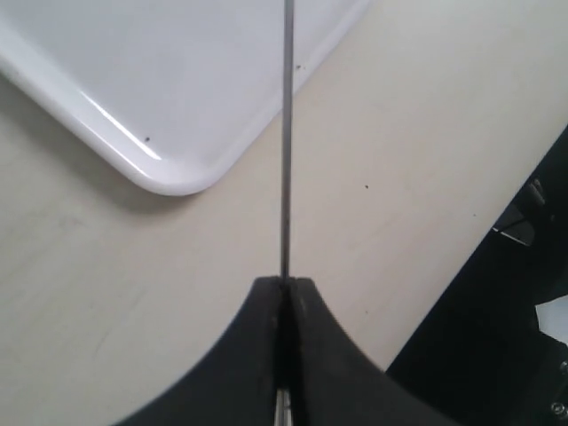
- more distant: the spot at pixel (406,51) or the spot at pixel (201,179): The spot at pixel (406,51)
- farther item, the spot at pixel (283,227) vs the spot at pixel (20,145): The spot at pixel (283,227)
- the spot at pixel (459,96) depth (from camera): 28 cm
- the spot at pixel (24,386) z distance from camera: 20 cm
- camera depth of the spot at pixel (42,358): 20 cm
